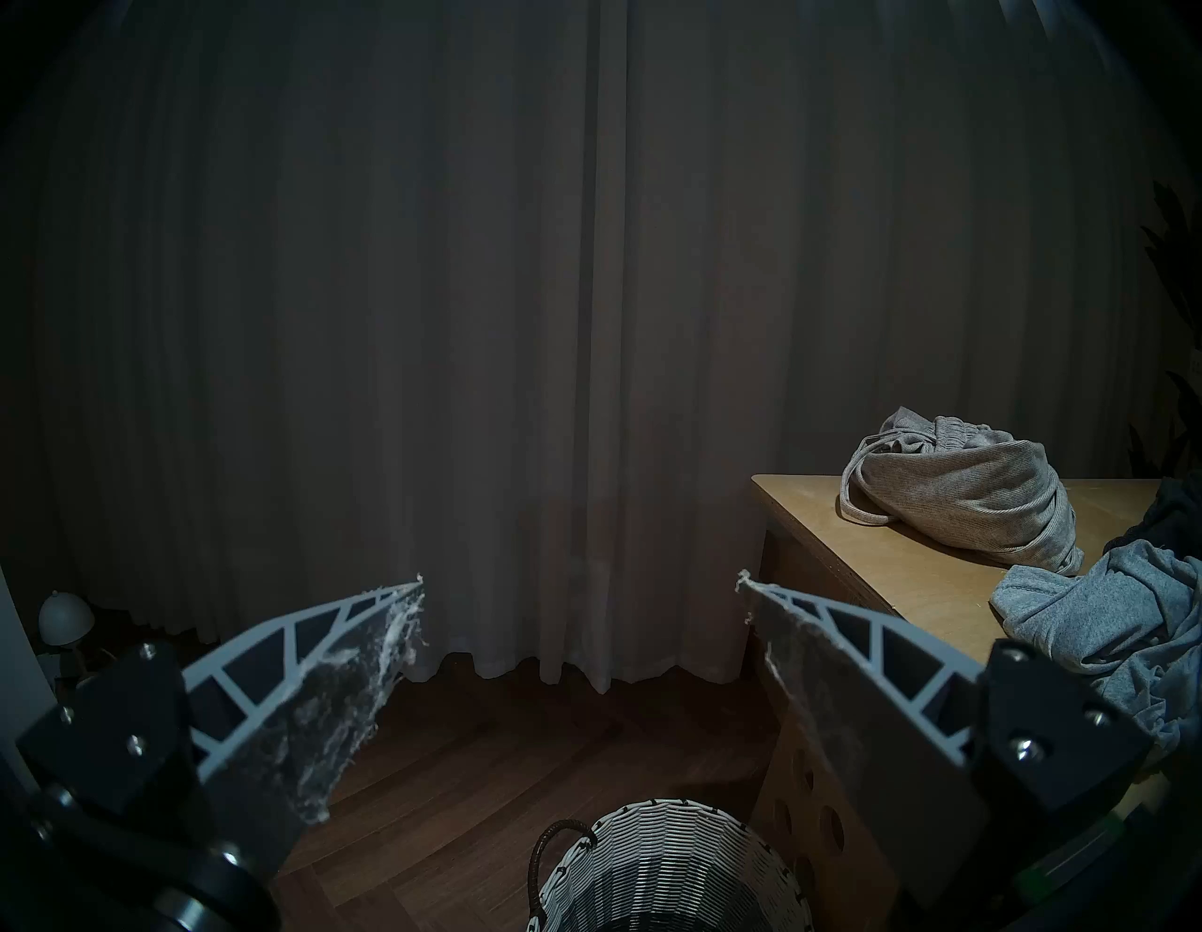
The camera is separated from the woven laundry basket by 57.0 centimetres.
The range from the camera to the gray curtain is 100.3 centimetres.
